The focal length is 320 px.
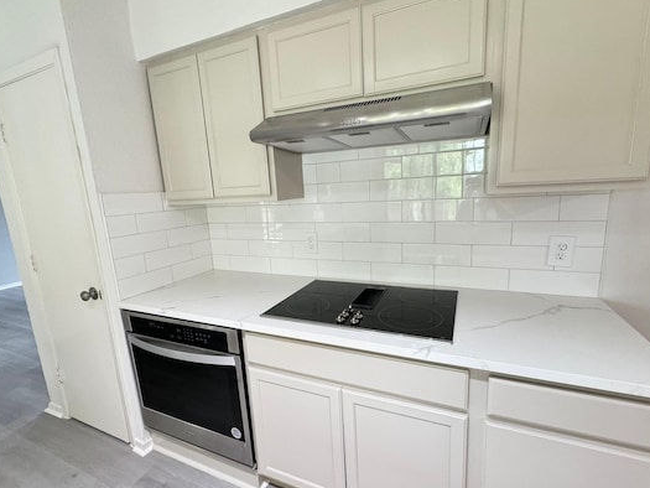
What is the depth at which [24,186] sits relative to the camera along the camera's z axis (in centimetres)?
188

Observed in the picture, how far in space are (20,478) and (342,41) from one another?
9.06 feet

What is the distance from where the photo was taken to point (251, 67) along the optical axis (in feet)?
5.00

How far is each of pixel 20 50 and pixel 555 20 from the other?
2.40 meters

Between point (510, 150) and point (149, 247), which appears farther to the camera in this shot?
point (149, 247)

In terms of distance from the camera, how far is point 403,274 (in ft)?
5.65

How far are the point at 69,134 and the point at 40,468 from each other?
73.0 inches

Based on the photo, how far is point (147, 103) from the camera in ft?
6.12

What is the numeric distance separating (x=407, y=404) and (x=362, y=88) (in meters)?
1.23

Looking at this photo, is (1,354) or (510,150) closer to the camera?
(510,150)

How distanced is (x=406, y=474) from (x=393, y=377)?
16.3 inches

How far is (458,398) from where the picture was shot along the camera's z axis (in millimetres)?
1066

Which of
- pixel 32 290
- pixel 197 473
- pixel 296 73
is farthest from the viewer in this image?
pixel 32 290

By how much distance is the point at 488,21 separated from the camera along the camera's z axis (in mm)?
1137

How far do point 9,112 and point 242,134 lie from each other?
1.36 meters

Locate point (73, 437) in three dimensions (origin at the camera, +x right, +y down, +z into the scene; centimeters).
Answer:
(-160, 123, 201)

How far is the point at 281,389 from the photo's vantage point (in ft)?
4.50

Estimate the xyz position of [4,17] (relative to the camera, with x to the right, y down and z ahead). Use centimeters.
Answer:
(-166, -117, 168)

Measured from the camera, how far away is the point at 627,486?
0.90 meters

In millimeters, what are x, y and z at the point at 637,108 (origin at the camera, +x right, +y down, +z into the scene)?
(972, -421, 1025)

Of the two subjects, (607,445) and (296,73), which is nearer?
(607,445)

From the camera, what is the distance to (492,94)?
1.08m

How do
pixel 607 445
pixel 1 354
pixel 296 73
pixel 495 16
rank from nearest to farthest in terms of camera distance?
pixel 607 445 → pixel 495 16 → pixel 296 73 → pixel 1 354
